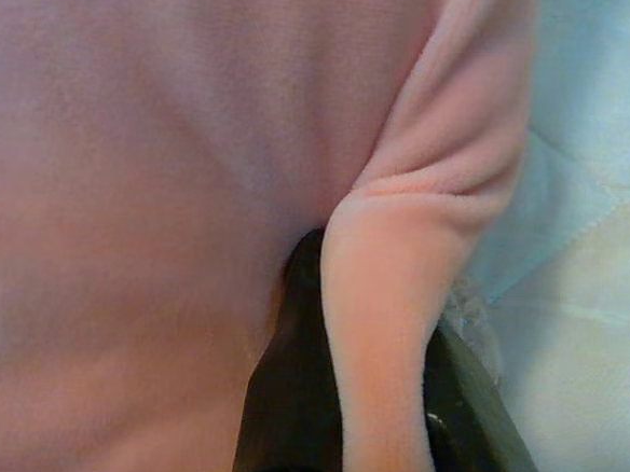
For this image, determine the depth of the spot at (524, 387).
12.2 centimetres
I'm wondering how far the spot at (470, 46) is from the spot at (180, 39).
4.6 centimetres
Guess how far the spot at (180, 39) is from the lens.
6.3 centimetres
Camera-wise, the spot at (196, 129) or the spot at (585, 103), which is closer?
the spot at (196, 129)
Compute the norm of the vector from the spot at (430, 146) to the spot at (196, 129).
3.9 centimetres
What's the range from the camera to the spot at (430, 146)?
7.6 centimetres
